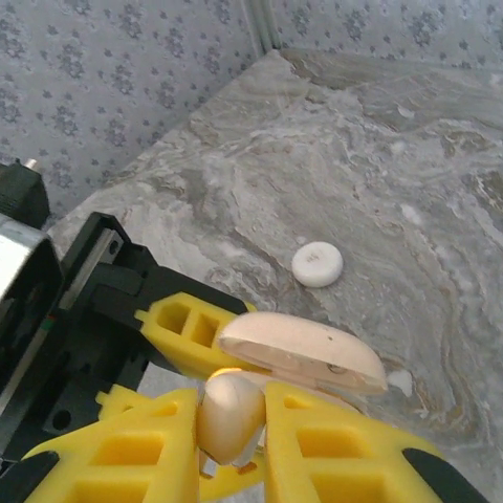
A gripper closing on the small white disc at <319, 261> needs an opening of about 4.9 cm.
